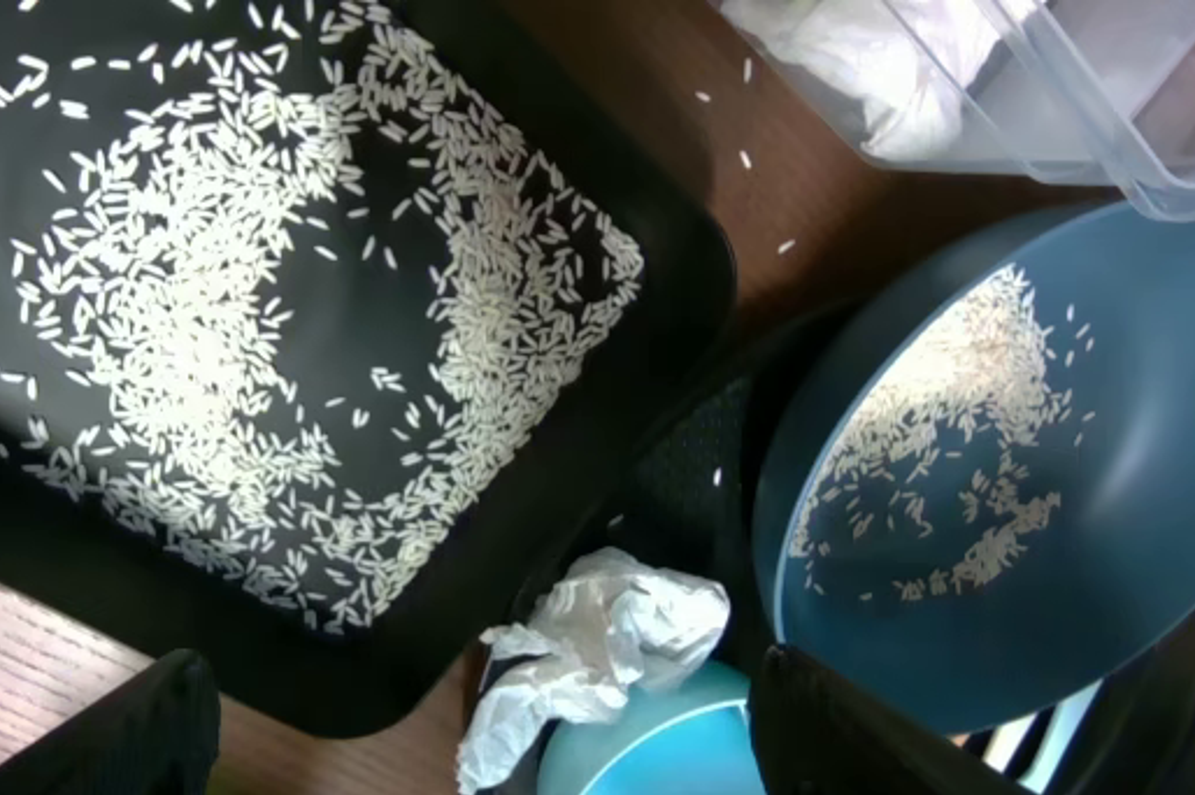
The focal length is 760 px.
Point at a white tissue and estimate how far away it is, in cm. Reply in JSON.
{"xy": [624, 631], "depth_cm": 24.0}
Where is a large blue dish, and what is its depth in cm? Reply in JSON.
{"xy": [975, 659], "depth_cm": 29.9}
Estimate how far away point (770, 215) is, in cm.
25.2
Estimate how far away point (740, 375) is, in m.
0.251
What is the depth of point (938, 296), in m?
0.217
